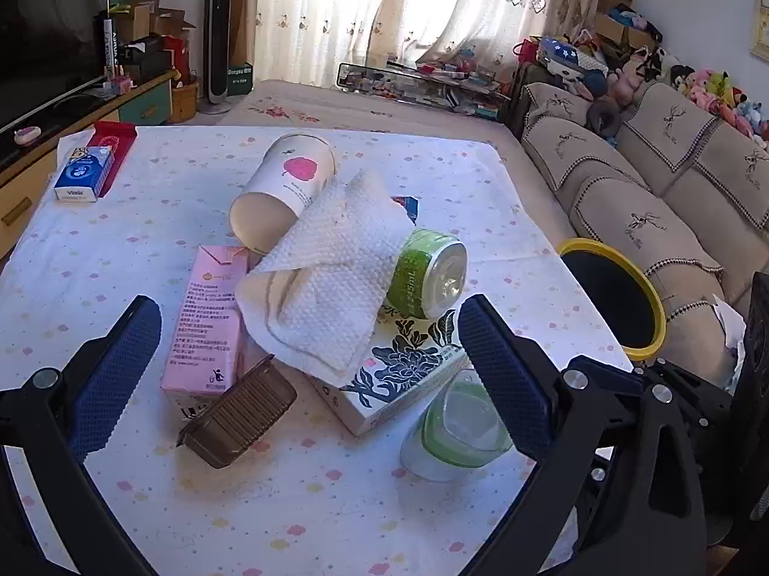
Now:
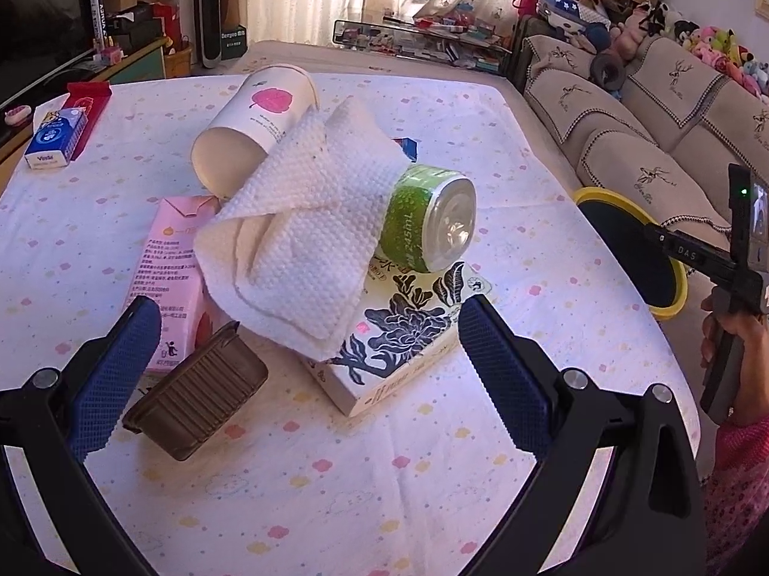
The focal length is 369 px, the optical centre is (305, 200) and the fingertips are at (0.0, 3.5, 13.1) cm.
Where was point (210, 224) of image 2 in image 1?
[250, 275]
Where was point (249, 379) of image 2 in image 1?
[283, 401]
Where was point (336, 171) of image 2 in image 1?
[354, 234]
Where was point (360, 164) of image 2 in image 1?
[373, 229]
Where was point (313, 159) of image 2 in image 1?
[335, 224]
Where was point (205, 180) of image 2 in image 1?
[239, 234]
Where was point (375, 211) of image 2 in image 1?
[385, 269]
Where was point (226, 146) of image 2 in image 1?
[262, 208]
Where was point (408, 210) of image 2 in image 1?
[412, 269]
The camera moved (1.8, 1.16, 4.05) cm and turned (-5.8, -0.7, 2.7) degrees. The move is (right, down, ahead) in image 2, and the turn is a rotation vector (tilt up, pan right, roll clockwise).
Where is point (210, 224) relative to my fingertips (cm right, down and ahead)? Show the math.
Same point in image 1: (250, 275)
Lens distortion: small
With the camera's turn undone = (250, 275) rotated by (5.8, 0.7, -2.7) degrees = (258, 239)
Parallax in x = 258 − 210 = 48 px
Pixels from centre = 258 − 305 = -47 px
Depth = (focal length × move right − pixels from centre × move ahead) / parallax = (369 × 1.8 − (-47) × 4.05) / 48 = (664.2 − (-190.35)) / 48 = 854.55 / 48 = 17.8 cm
Right of the camera = (x − centre x) × depth / focal length = (210 − 305) × 17.8 / 369 = -4.6 cm
Down from the camera = (y − centre y) × depth / focal length = (224 − 200) × 17.8 / 369 = 1.2 cm
From the fingertips = (right, down, depth) − fingertips = (-4.6, 1.2, 17.8) − (0.0, 3.5, 13.1) = (-4.6, -2.3, 4.7) cm
Between the fingers? no
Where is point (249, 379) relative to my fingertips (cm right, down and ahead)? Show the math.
Same point in image 1: (283, 401)
Lens distortion: too large to triangulate
Estimated depth ≈ 13.6 cm
Right of the camera ≈ -2.3 cm
Down from the camera ≈ 7.3 cm
From the fingertips = (right, down, depth) − fingertips = (-2.3, 7.3, 13.6) − (0.0, 3.5, 13.1) = (-2.3, 3.8, 0.5) cm
Between the fingers? no
